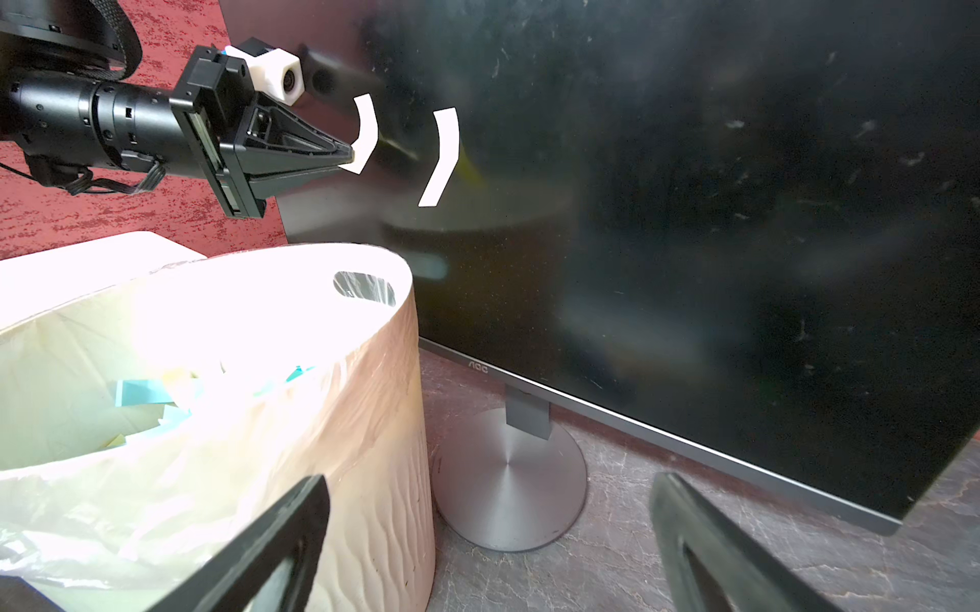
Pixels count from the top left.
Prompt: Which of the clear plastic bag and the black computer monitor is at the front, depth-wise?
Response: the black computer monitor

